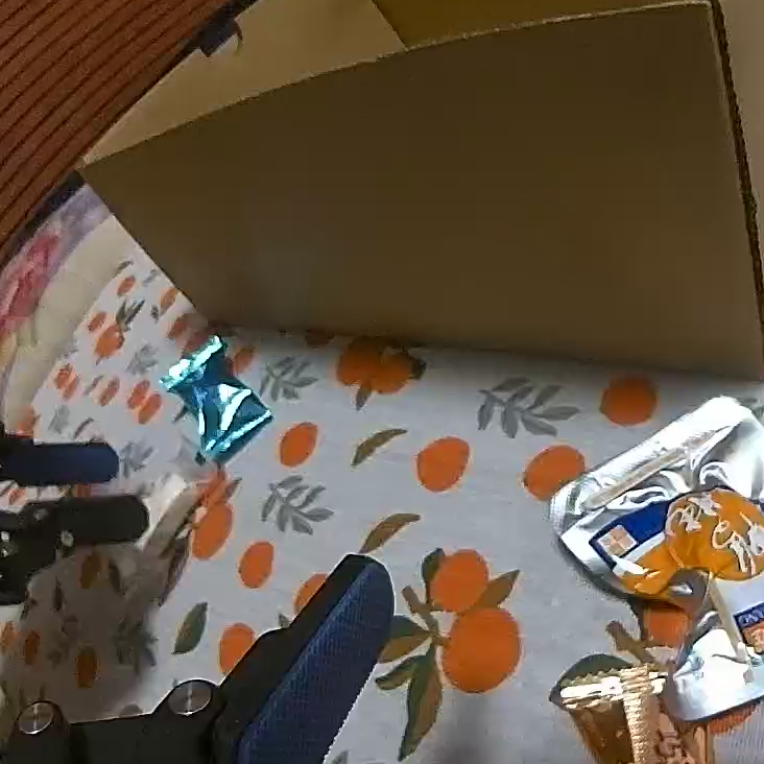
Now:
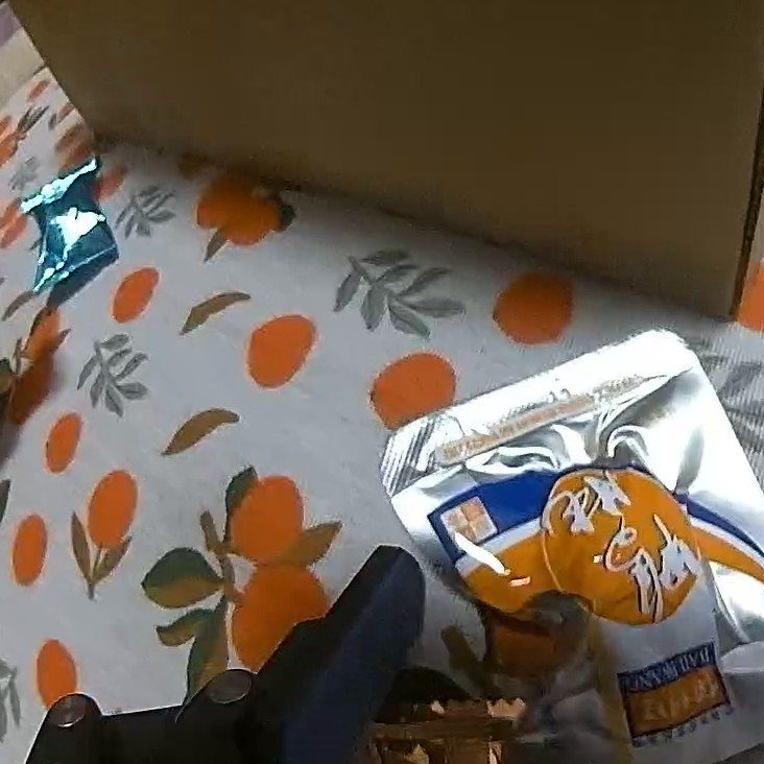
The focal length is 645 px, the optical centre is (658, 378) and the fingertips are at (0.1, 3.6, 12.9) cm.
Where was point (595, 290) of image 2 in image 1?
[668, 380]
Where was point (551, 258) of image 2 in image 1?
[629, 363]
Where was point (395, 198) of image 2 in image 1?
[502, 341]
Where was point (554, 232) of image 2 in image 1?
[626, 346]
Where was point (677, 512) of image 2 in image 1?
[754, 510]
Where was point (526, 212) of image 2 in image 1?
[610, 335]
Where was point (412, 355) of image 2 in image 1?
[548, 449]
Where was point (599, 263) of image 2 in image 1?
[665, 361]
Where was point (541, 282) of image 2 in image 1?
[629, 382]
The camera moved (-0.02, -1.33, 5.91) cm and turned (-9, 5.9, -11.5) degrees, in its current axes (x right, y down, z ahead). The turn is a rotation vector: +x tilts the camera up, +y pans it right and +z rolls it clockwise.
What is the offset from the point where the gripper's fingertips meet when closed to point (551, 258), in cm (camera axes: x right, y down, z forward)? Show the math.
Same point in image 1: (629, 363)
Lens distortion: too large to triangulate
Estimated depth: about 14.9 cm
Right of the camera = (x - centre x) * depth / focal length = (551 - 658) * 14.9 / 645 = -2.5 cm
Down from the camera = (y - centre y) * depth / focal length = (258 - 378) * 14.9 / 645 = -2.8 cm
Offset = (right, down, depth) - fingertips = (-2.5, -2.8, 14.9) - (0.1, 3.6, 12.9) = (-2.6, -6.4, 2.0) cm
If I closed now, would that point be between the fingertips? no
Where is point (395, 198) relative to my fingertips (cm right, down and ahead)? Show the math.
Same point in image 1: (502, 341)
Lens distortion: too large to triangulate
Estimated depth: about 15.2 cm
Right of the camera: about -6.8 cm
Down from the camera: about -4.7 cm
Offset = (right, down, depth) - fingertips = (-6.8, -4.7, 15.2) - (0.1, 3.6, 12.9) = (-6.9, -8.3, 2.3) cm
If I closed now, would that point be between the fingertips? no
